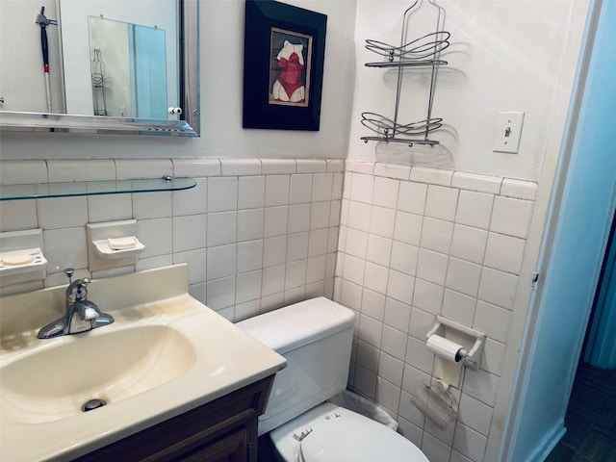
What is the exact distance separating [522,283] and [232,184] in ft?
3.02

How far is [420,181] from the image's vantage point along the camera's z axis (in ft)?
4.78

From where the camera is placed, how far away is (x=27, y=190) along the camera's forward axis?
96 centimetres

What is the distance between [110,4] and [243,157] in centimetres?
53

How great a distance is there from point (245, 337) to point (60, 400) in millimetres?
444

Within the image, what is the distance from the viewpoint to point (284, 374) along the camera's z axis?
1.36 m

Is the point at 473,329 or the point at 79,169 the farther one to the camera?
the point at 473,329

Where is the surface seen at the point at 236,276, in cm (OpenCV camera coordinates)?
(-24, 15, 145)

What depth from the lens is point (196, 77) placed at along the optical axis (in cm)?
120

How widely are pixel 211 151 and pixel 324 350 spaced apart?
2.48ft

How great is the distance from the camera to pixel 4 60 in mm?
920

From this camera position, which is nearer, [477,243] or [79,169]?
[79,169]

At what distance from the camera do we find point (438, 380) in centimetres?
149

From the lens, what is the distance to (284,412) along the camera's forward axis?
1.39 m

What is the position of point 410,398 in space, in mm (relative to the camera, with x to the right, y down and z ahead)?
(381, 625, 1599)

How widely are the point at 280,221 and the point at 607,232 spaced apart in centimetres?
144

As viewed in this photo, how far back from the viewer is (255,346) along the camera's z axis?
1.03 metres

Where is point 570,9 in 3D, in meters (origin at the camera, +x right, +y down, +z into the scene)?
(0.67, -0.56, 1.09)

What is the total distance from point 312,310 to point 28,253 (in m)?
0.90

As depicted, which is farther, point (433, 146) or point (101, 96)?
point (433, 146)

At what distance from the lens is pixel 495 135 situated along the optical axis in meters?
1.27
